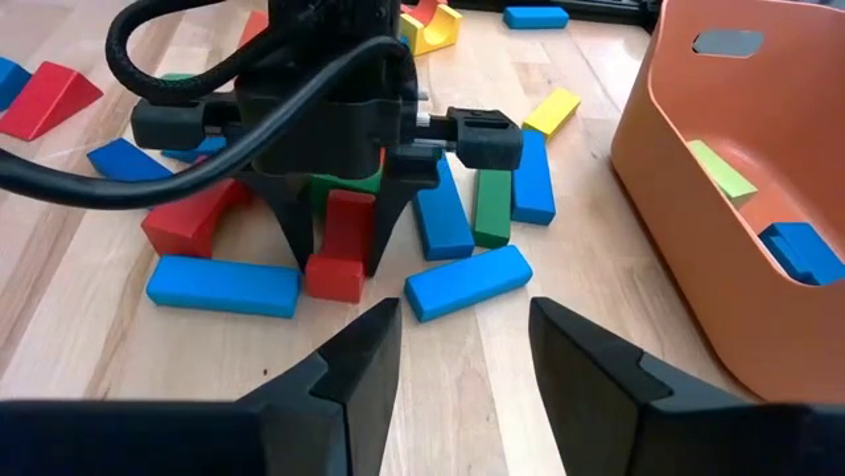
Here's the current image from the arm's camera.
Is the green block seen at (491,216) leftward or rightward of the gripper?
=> To bring the tool in line with the green block seen at (491,216), nudge it right.
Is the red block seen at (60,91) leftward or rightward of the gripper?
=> To bring the tool in line with the red block seen at (60,91), nudge it left.
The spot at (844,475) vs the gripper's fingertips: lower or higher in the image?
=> In the image, the spot at (844,475) appears lower than the gripper's fingertips.
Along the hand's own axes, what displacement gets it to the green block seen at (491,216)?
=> Measured from the fingertips in the end effector's frame, the green block seen at (491,216) lies 3.2 cm to the right, 2.8 cm down and 17.1 cm forward.
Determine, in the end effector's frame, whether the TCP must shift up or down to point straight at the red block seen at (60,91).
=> In the gripper's own frame, pointing straight at the red block seen at (60,91) requires the gripper to move up.
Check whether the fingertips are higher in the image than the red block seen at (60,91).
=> No.
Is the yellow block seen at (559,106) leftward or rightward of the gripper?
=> To bring the tool in line with the yellow block seen at (559,106), nudge it right.
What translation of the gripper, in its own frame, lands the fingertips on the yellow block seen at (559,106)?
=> In the end effector's own frame, reaching the yellow block seen at (559,106) takes a move of 10.6 cm to the right, 3.4 cm up and 29.6 cm forward.
